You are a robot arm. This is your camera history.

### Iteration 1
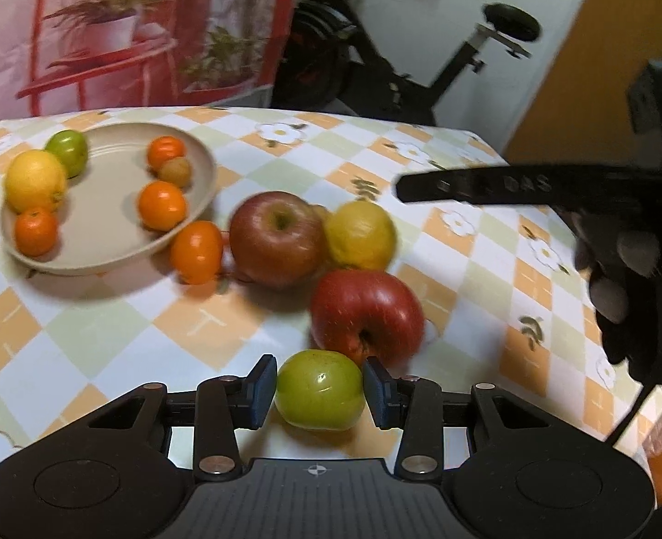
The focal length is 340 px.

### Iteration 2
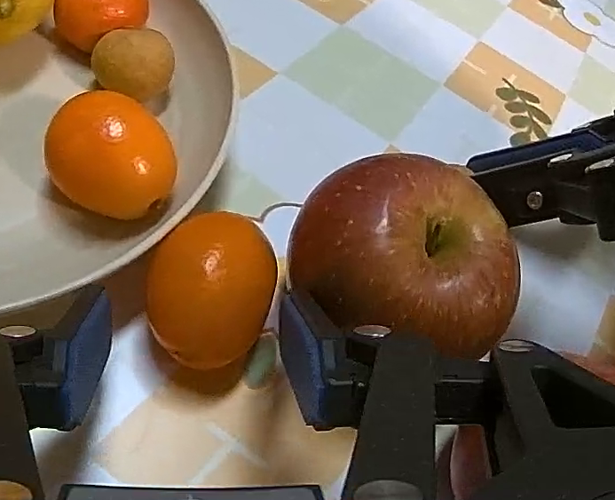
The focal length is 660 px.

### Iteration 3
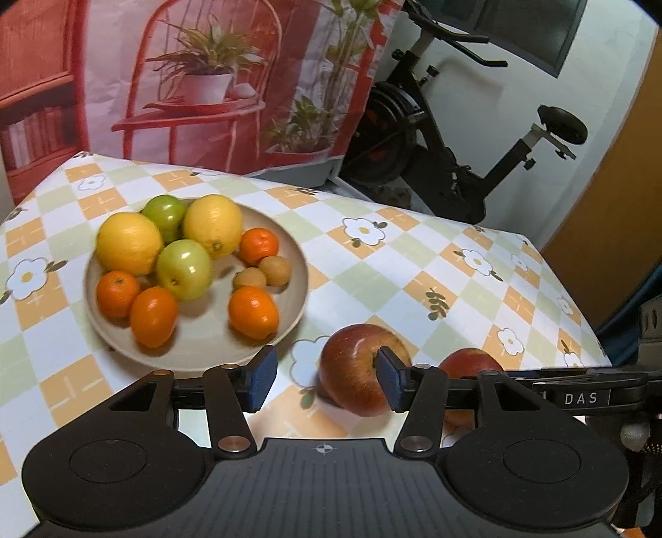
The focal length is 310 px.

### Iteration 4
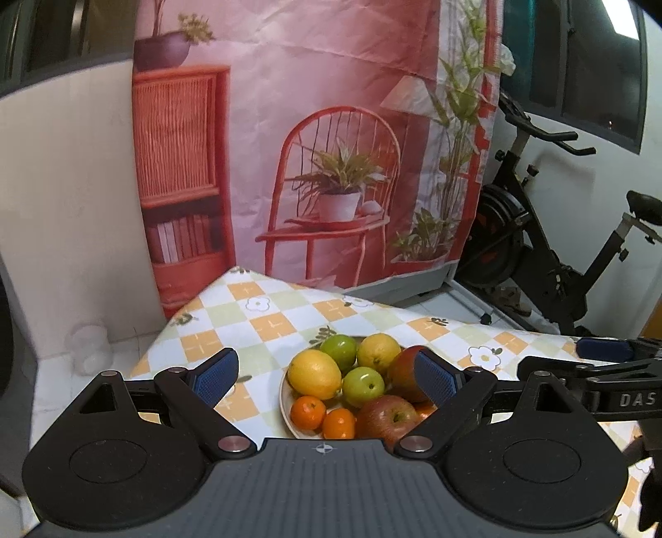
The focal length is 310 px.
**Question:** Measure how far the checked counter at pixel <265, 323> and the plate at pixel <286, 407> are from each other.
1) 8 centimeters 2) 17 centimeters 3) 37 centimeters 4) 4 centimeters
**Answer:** 2)

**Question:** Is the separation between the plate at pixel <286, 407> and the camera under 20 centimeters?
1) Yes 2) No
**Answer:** 2)

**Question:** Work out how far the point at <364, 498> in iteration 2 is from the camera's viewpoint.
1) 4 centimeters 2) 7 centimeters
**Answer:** 2)

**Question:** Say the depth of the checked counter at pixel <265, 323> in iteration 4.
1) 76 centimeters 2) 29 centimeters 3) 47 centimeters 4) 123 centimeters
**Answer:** 3)

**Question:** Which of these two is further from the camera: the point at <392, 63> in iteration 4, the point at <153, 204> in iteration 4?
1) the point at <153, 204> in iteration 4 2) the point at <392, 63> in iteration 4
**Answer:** 2)

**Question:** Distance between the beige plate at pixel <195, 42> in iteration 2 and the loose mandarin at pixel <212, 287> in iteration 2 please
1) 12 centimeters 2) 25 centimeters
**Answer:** 1)

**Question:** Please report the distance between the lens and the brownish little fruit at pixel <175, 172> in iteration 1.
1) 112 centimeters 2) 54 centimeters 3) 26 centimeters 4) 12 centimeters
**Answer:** 3)

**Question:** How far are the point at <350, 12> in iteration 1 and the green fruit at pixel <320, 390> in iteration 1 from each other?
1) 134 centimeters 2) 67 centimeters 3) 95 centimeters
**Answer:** 1)

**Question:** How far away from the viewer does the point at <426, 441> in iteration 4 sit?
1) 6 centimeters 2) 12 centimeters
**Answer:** 1)

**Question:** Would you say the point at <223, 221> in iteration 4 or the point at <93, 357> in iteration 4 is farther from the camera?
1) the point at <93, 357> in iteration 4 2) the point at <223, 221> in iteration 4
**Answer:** 1)

